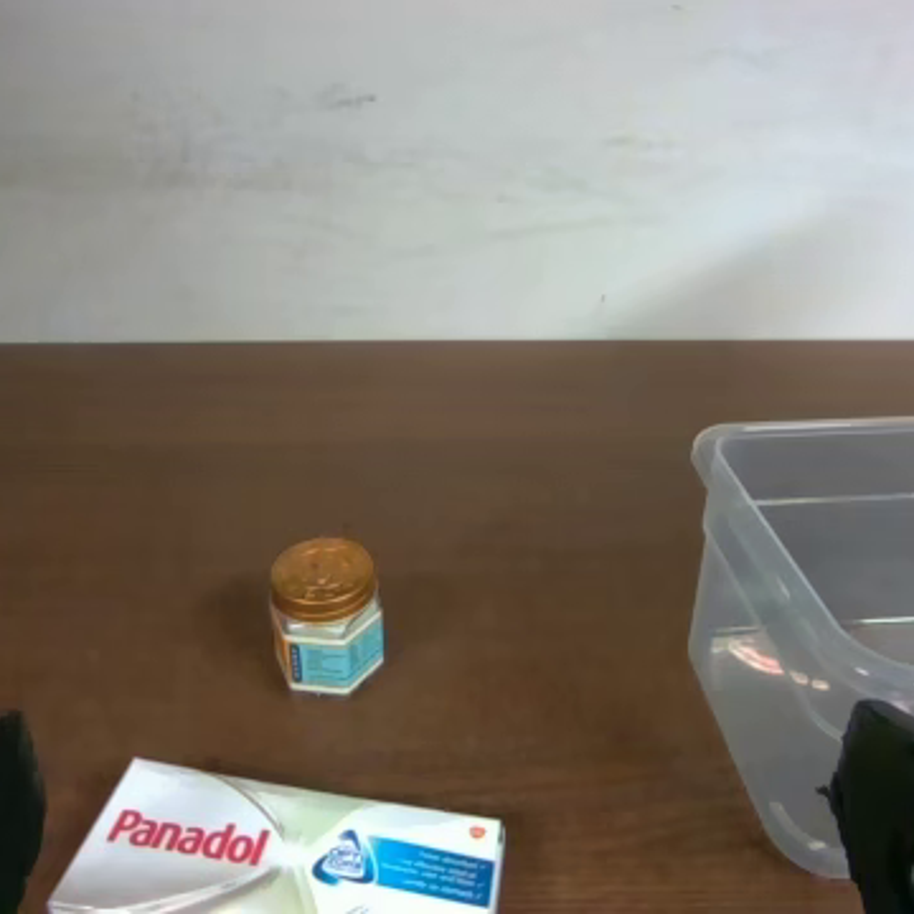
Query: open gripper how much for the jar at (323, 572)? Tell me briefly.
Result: It measures about 41 mm.
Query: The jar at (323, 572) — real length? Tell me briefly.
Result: Probably 60 mm.
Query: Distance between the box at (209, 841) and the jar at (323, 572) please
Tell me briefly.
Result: Just about 102 mm.
